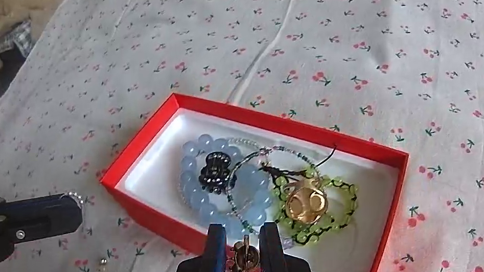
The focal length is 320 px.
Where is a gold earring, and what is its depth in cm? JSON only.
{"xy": [245, 255], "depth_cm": 12.3}
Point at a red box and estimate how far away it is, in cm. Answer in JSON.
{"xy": [352, 253], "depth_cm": 15.8}
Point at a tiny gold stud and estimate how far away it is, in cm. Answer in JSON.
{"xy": [102, 263], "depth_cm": 21.6}
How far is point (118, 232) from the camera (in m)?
0.23
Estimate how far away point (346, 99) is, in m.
0.26
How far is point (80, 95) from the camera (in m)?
0.37
